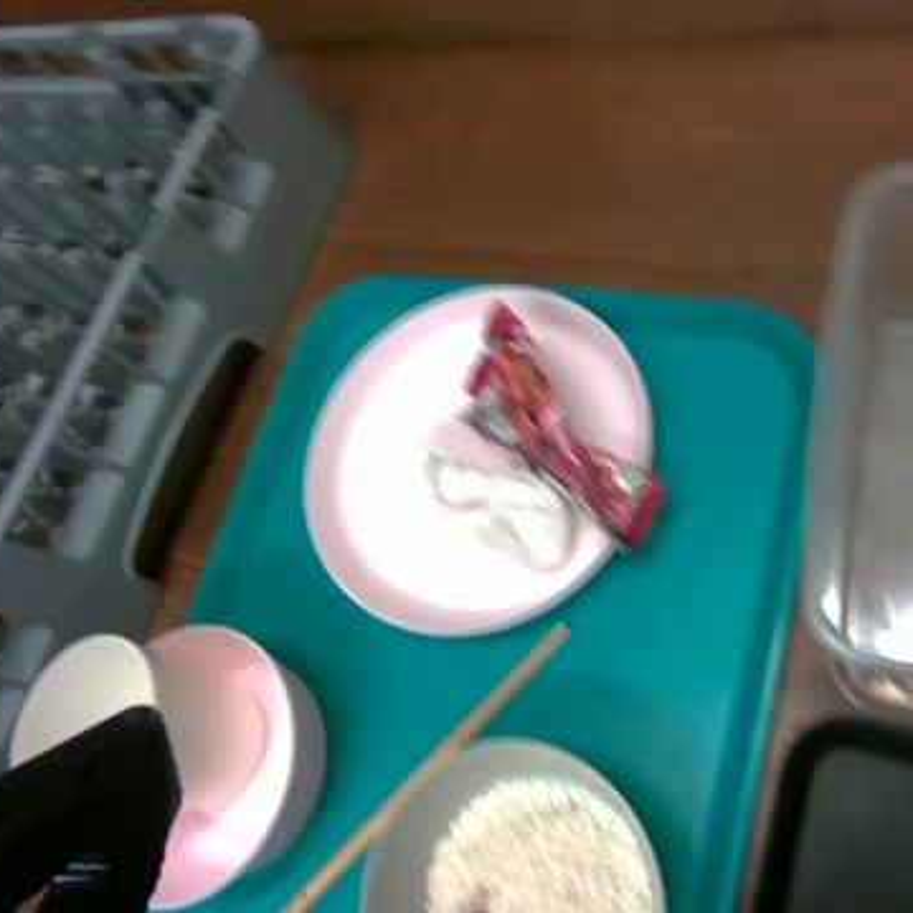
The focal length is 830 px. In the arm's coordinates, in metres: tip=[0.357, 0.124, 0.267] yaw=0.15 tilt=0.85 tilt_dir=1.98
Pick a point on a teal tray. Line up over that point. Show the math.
Teal tray: pixel (653, 696)
Where the gripper would land: (754, 779)
Error right in the picture ≈ -0.042 m
Error up in the picture ≈ 0.035 m
Picture right, in the arm's axes = (cos(yaw), sin(yaw)) = (cos(0.15), sin(0.15)) = (0.989, 0.149)
Picture up, in the arm's axes = (-sin(yaw), cos(yaw)) = (-0.149, 0.989)
Move = error right × picture right + error up × picture up = -0.042 × (0.989, 0.149) + 0.035 × (-0.149, 0.989) = (-0.047, 0.028) m
New position = tip + move = (0.357, 0.124) + (-0.047, 0.028) = (0.310, 0.152) m
Distance to move = √((-0.047)² + 0.028²) = 0.055 m
Lined up already (within 0.02 m)? 0.055 ≥ 0.02, so no
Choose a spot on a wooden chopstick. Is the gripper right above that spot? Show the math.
Wooden chopstick: pixel (523, 673)
Where the gripper would land: (754, 779)
Error right in the picture ≈ -0.101 m
Error up in the picture ≈ 0.046 m
Picture right, in the arm's axes = (cos(yaw), sin(yaw)) = (cos(0.15), sin(0.15)) = (0.989, 0.149)
Picture up, in the arm's axes = (-sin(yaw), cos(yaw)) = (-0.149, 0.989)
Move = error right × picture right + error up × picture up = -0.101 × (0.989, 0.149) + 0.046 × (-0.149, 0.989) = (-0.107, 0.030) m
New position = tip + move = (0.357, 0.124) + (-0.107, 0.030) = (0.250, 0.154) m
Distance to move = √((-0.107)² + 0.030²) = 0.111 m
Lined up (within 0.02 m)? 0.111 ≥ 0.02, so no
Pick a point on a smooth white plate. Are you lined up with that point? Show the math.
Smooth white plate: pixel (409, 559)
Where the gripper would land: (754, 779)
Error right in the picture ≈ -0.163 m
Error up in the picture ≈ 0.104 m
Picture right, in the arm's axes = (cos(yaw), sin(yaw)) = (cos(0.15), sin(0.15)) = (0.989, 0.149)
Picture up, in the arm's axes = (-sin(yaw), cos(yaw)) = (-0.149, 0.989)
Move = error right × picture right + error up × picture up = -0.163 × (0.989, 0.149) + 0.104 × (-0.149, 0.989) = (-0.177, 0.079) m
New position = tip + move = (0.357, 0.124) + (-0.177, 0.079) = (0.180, 0.203) m
Distance to move = √((-0.177)² + 0.079²) = 0.194 m
Lined up (within 0.02 m)? 0.194 ≥ 0.02, so no
